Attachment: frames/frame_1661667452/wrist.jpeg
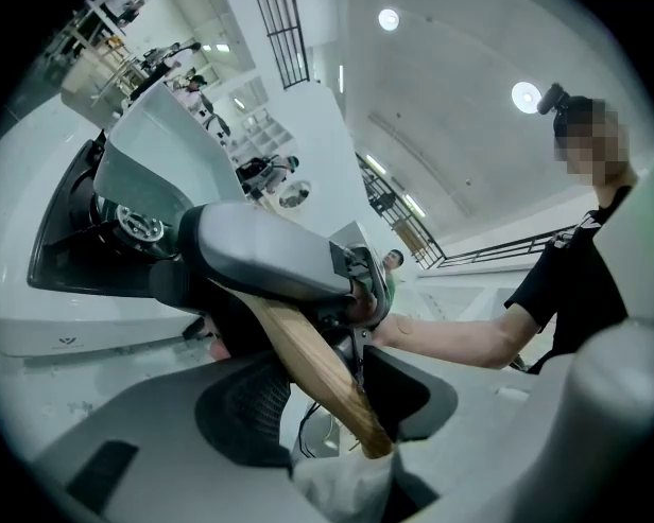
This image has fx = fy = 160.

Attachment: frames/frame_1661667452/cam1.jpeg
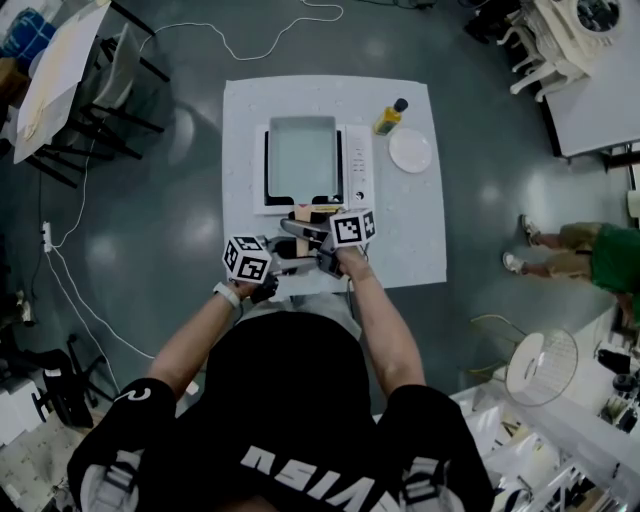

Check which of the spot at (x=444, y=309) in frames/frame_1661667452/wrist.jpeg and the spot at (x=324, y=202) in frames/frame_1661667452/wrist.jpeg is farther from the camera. Of the spot at (x=444, y=309) in frames/frame_1661667452/wrist.jpeg and the spot at (x=324, y=202) in frames/frame_1661667452/wrist.jpeg, the one with the larger depth is the spot at (x=444, y=309) in frames/frame_1661667452/wrist.jpeg.
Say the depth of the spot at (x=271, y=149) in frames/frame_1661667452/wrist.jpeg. The spot at (x=271, y=149) in frames/frame_1661667452/wrist.jpeg lies at roughly 2.53 m from the camera.
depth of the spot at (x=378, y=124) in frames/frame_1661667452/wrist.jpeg The z-distance from the camera to the spot at (x=378, y=124) in frames/frame_1661667452/wrist.jpeg is 5.24 m.
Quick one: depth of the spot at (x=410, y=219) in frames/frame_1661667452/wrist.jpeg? Looking through the camera, the spot at (x=410, y=219) in frames/frame_1661667452/wrist.jpeg is about 4.25 m away.
